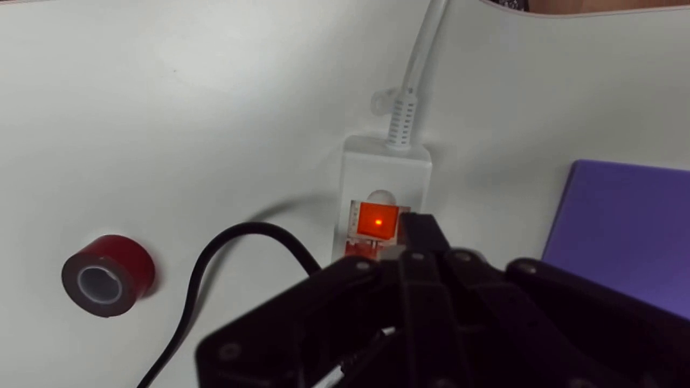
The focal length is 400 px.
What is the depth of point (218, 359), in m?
0.082
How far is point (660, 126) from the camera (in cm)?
23.3
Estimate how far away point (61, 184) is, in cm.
26.7
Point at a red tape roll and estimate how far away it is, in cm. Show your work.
Pixel: (109, 271)
Edges: (78, 304), (138, 244)
Apparent size = √((138 − 78)² + (304 − 244)²) = 85 px
True size ≈ 5.7 cm
Depth = focal length × true size ÷ apparent size = 400 × 5.7 ÷ 85 = 26.8 cm
